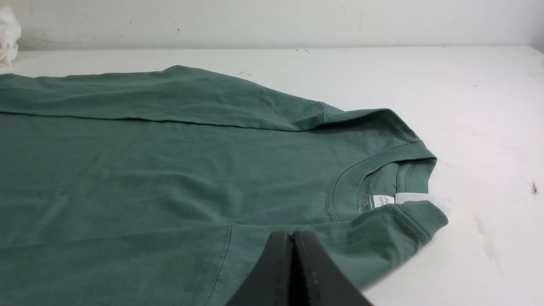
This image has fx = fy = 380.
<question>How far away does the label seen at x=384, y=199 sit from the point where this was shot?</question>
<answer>35.4 centimetres</answer>
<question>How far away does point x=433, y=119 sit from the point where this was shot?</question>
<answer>49.3 centimetres</answer>
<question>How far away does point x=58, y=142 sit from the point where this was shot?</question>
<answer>44.1 centimetres</answer>
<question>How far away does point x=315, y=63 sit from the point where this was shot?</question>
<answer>67.3 centimetres</answer>
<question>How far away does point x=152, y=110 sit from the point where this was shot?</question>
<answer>50.8 centimetres</answer>
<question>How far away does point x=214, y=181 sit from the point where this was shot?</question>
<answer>38.2 centimetres</answer>
